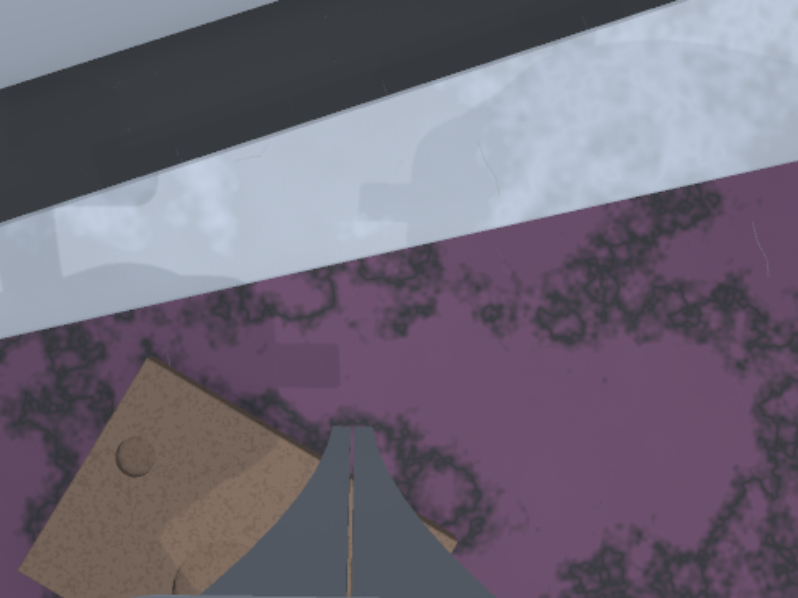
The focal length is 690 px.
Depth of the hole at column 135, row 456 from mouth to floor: 0.4 cm
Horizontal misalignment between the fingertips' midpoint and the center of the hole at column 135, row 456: 8.6 cm
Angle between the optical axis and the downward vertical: 5°
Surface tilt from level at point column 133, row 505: 0°
